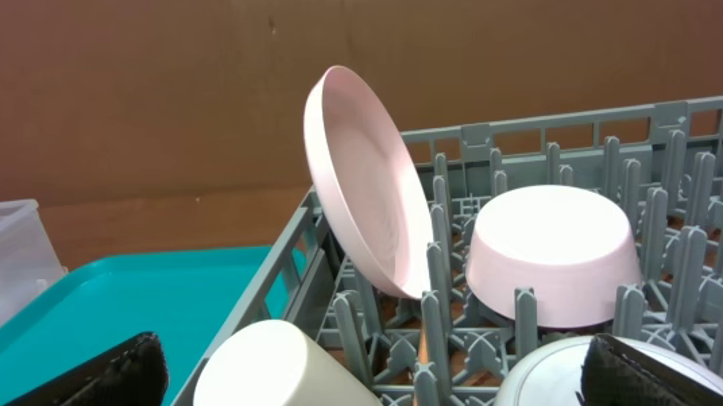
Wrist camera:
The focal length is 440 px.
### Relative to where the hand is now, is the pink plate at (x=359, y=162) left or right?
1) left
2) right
1

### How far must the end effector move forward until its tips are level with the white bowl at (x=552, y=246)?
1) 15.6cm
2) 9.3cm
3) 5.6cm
1

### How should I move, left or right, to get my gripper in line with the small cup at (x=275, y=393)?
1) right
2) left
2

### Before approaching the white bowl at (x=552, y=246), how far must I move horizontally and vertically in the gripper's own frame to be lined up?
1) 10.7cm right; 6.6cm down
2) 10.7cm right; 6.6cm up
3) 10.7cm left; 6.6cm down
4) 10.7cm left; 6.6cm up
1

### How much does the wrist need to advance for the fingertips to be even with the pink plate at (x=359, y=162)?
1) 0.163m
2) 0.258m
2

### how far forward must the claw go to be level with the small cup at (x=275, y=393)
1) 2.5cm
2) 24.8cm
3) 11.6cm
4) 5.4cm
4

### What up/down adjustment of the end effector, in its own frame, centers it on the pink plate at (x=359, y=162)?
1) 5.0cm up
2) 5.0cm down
2

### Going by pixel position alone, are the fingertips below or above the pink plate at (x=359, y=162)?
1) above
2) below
2

